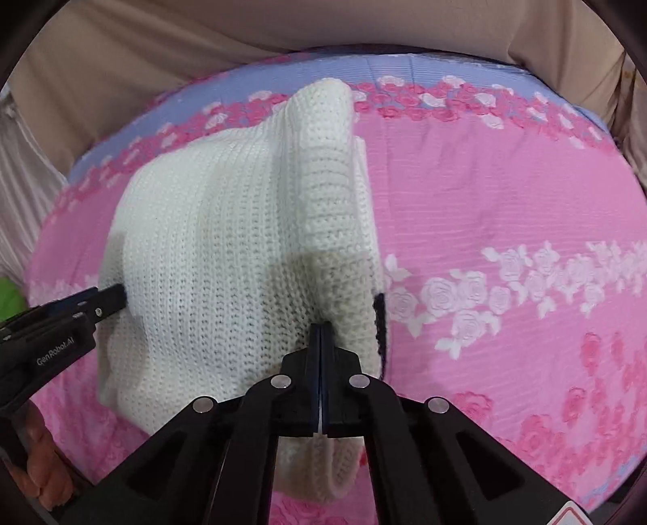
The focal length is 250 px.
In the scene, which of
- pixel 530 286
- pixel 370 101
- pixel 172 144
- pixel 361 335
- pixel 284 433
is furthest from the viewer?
pixel 172 144

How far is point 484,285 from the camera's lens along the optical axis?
15.5 cm

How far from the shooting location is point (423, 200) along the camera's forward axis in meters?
0.19

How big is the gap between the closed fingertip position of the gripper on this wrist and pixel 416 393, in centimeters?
6.9

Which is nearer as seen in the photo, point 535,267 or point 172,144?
point 535,267

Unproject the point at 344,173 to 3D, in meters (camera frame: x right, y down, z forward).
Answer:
(0.010, -0.050, 0.120)

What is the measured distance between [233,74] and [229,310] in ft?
1.81

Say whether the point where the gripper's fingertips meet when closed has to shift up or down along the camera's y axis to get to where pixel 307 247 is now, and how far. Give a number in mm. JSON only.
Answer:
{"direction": "up", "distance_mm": 48}

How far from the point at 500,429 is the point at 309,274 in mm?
166

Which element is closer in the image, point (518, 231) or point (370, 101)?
point (518, 231)

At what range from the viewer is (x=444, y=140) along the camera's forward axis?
8.52 inches

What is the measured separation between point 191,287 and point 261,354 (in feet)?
0.18

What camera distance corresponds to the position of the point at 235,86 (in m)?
0.35

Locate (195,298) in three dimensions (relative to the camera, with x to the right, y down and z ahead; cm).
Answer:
(-7.2, 1.4, 12.8)

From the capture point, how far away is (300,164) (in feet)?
0.39

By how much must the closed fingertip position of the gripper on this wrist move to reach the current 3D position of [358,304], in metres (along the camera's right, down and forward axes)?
(0.014, -0.022, -0.017)

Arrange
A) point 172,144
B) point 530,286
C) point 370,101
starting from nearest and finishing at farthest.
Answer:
point 530,286 → point 370,101 → point 172,144

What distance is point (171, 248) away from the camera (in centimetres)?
13.4

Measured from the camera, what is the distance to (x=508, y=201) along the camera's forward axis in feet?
0.58

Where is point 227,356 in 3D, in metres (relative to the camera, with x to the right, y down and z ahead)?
(-0.052, 0.045, 0.123)

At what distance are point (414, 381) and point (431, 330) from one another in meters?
0.04

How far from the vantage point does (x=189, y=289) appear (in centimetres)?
12.9

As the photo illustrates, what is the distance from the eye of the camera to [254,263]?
12.6cm

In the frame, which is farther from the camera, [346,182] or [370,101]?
[370,101]

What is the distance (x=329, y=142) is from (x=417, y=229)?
0.322 ft

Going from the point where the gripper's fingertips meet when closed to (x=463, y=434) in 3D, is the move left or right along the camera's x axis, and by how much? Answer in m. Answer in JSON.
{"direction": "right", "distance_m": 0.038}
